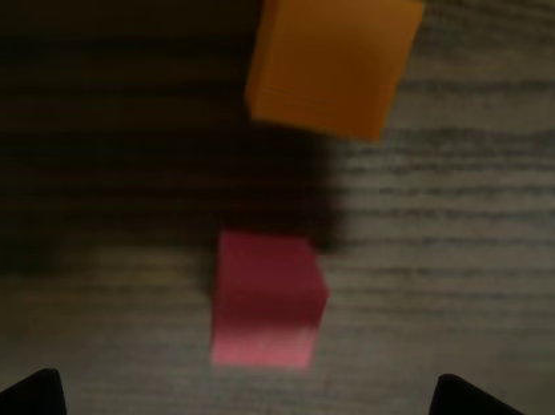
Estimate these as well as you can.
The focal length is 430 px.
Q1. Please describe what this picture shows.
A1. The picture shows an orange block and a pinkish-red block on a surface with a wood-grain pattern, with dark gripper tips at the lower corners.

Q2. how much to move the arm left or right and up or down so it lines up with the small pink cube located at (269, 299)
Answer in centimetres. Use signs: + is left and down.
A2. (-0.5, -1.8)

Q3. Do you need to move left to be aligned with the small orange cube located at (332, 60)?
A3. No.

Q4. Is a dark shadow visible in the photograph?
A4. Yes, a dark shadow is visible across part of the surface.

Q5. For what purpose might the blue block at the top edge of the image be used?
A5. The block at the top edge of the image is orange rather than blue, and its purpose cannot be determined from the image.

